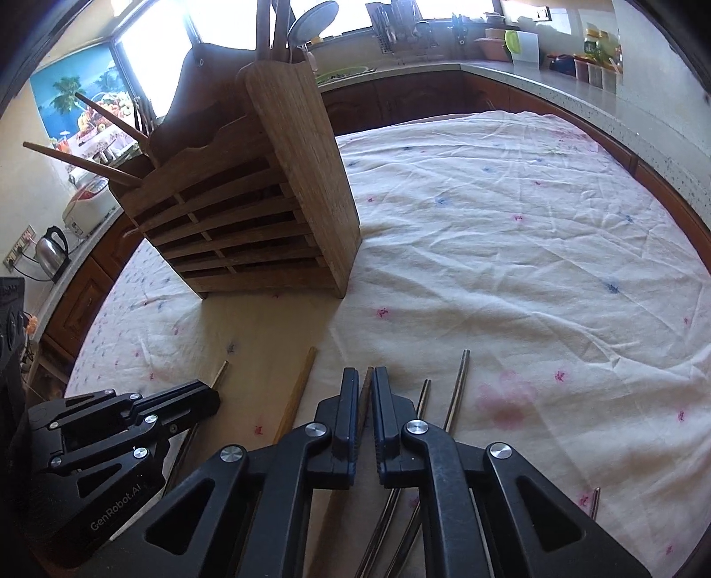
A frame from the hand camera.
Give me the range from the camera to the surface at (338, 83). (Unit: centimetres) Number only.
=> 82.1
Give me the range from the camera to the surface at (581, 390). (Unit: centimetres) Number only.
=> 9.2
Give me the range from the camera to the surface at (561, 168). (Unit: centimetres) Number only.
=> 19.7
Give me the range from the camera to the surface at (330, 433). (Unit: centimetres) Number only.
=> 7.9
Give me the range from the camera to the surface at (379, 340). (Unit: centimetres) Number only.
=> 14.1
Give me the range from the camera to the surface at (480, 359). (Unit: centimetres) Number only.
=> 12.0
